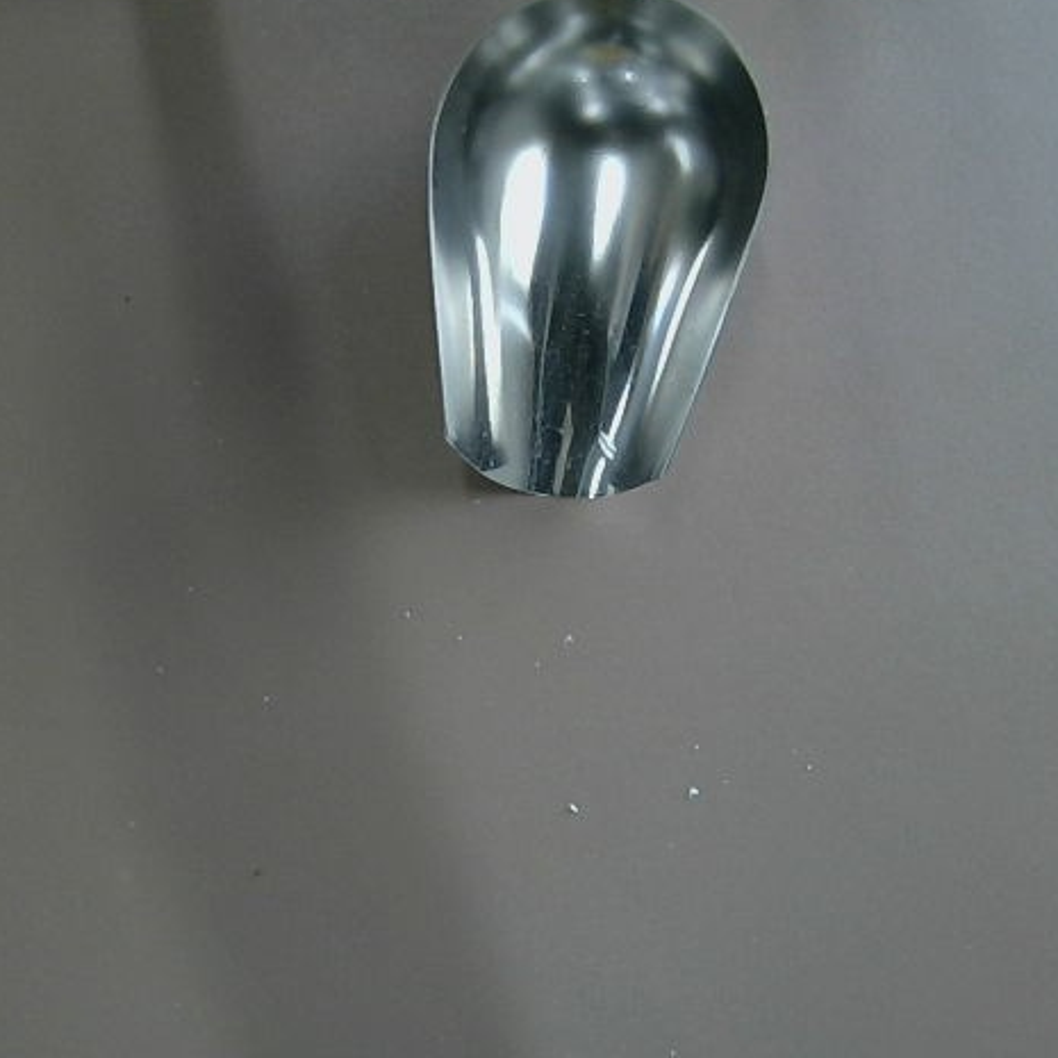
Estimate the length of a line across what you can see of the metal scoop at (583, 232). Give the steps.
Physical size ≈ 9.3 cm
Edge pixels: (431, 232), (749, 232)
Size in pixels = 749 - 431 = 318 px
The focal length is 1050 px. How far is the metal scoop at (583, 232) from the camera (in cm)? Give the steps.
Depth = focal length · physical size / size in pixels = 1050 · 9.3 / 318 = 30.7 cm
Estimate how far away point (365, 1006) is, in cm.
34.7
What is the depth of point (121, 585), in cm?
34.7
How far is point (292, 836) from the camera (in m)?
0.347
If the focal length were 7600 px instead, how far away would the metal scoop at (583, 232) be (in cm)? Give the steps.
Depth = focal length · physical size / size in pixels = 7600 · 9.3 / 318 = 222.3 cm
